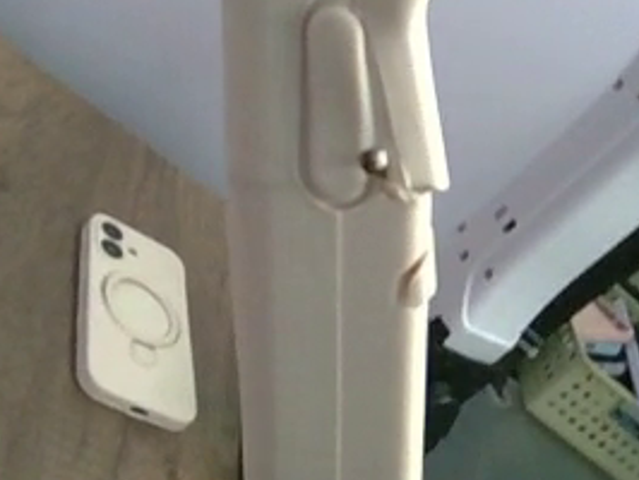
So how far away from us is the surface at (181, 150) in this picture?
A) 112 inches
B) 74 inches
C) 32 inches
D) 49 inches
C
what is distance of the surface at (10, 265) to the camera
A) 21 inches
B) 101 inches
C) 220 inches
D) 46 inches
A
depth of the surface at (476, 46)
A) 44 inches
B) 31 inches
B
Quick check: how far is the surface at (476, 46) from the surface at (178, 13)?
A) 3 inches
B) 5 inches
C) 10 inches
C
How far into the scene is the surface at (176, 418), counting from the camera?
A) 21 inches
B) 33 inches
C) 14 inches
A
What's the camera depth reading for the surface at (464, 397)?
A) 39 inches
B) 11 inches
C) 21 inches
C
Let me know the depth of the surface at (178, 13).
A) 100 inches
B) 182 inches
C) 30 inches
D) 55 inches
C
